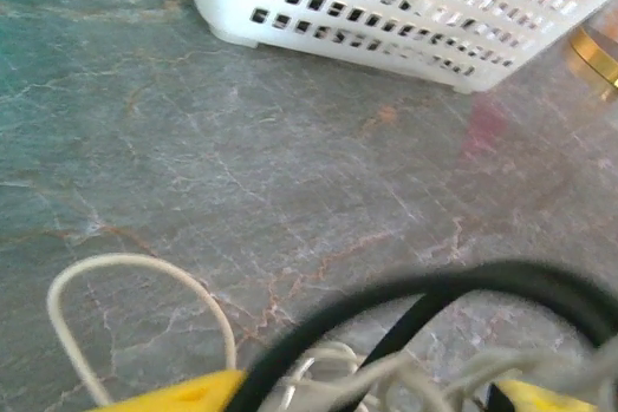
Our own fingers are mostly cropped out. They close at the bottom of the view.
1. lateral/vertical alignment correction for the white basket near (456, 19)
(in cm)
Right: 4.4cm; up: 6.9cm
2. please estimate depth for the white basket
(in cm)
23.3cm
